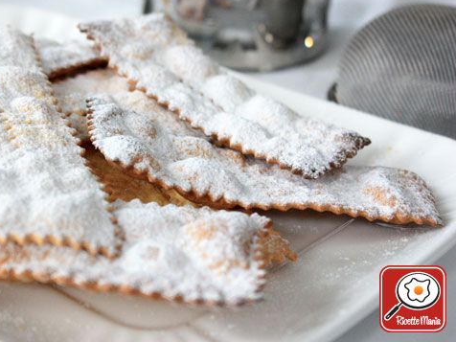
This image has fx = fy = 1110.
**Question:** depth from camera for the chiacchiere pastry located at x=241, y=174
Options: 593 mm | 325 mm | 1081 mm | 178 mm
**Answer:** 325 mm

